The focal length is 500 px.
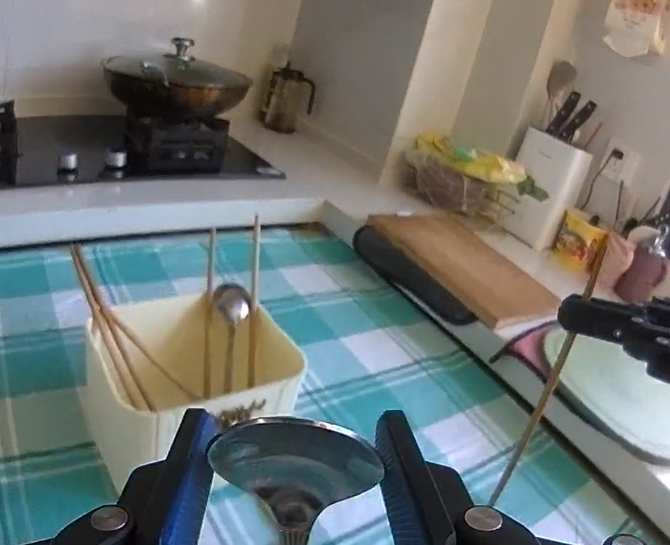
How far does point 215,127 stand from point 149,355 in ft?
2.32

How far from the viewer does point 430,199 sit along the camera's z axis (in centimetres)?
108.1

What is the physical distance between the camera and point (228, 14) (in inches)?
47.24

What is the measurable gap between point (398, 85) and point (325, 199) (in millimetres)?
346

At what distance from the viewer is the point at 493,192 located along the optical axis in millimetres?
1050

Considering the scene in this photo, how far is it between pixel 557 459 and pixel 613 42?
2.939 ft

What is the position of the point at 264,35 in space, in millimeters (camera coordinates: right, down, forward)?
(-189, -675, 1296)

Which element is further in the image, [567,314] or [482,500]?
[482,500]

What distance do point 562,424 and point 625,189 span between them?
68.2 centimetres

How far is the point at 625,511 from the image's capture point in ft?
1.65

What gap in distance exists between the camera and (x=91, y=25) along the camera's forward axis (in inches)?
39.19

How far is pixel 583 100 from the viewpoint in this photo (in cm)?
95.1

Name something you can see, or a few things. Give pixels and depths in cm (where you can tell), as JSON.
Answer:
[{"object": "cream utensil holder", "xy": [215, 400]}, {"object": "metal spoon", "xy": [296, 467], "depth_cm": 10.6}, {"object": "chopstick", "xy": [542, 404]}]

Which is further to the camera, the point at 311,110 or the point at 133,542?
the point at 311,110

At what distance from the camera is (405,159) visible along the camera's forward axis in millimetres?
1140

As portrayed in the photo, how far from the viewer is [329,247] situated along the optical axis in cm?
89.9

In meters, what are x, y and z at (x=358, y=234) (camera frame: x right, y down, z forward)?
(0.040, -0.065, 0.850)

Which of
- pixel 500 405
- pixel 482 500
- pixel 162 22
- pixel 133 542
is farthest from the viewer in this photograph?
pixel 162 22
